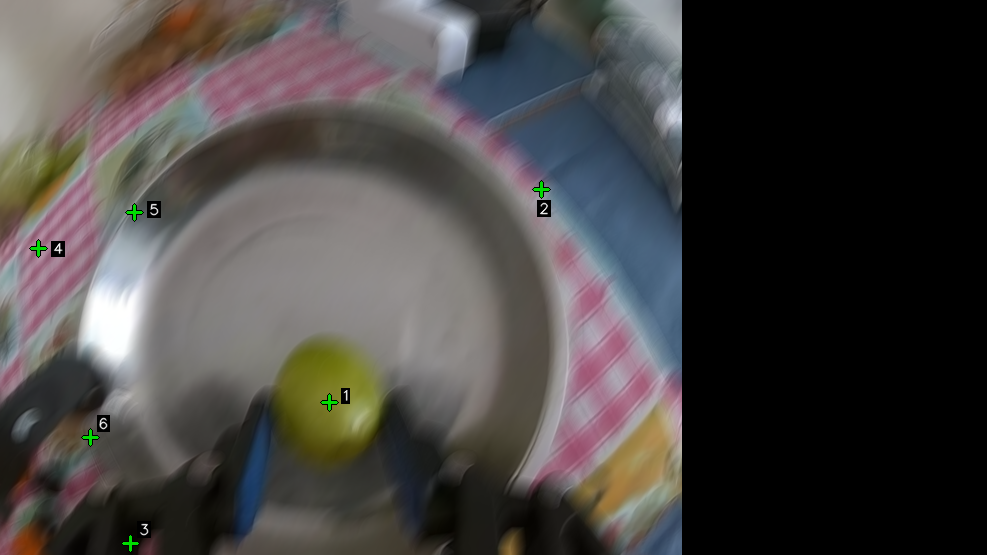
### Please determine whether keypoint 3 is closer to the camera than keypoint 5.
yes

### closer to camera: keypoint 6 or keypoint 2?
keypoint 6

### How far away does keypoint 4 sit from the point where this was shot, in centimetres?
22.5

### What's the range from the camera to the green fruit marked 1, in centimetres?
9.9

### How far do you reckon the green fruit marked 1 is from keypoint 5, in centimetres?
15.0

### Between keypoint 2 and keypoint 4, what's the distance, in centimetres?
39.8

